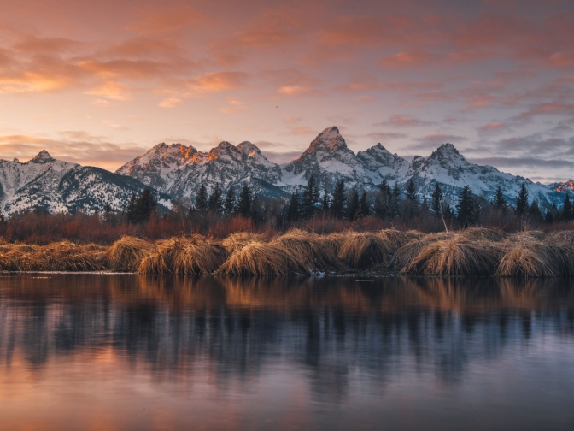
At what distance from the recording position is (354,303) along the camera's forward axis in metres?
11.8

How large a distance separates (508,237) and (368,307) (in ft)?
54.0

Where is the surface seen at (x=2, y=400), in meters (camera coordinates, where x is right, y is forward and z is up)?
(-2.18, 4.68, -1.42)

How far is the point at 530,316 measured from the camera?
968cm

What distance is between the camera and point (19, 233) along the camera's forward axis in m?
35.6

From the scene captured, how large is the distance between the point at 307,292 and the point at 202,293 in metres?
2.48

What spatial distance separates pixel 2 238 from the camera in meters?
32.8

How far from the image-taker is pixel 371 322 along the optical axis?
889 cm

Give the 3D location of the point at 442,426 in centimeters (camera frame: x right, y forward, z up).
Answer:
(105, 405, -142)

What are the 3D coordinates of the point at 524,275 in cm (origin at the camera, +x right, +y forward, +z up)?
(812, 2042, -206)

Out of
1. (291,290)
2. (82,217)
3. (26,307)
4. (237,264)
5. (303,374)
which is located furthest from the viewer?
(82,217)

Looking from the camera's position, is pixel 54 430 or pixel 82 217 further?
pixel 82 217

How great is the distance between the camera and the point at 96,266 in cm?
2475

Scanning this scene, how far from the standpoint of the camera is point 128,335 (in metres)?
7.69

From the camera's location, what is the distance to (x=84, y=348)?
22.4ft

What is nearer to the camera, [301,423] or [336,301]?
[301,423]

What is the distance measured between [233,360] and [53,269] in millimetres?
20136

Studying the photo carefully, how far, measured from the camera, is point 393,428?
4002mm

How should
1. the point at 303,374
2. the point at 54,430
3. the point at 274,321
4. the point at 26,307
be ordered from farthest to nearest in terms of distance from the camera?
the point at 26,307 → the point at 274,321 → the point at 303,374 → the point at 54,430

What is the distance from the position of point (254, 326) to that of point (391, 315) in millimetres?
2483

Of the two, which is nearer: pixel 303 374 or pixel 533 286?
pixel 303 374

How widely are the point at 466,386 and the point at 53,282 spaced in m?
14.7

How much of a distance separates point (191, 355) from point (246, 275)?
15.2 m
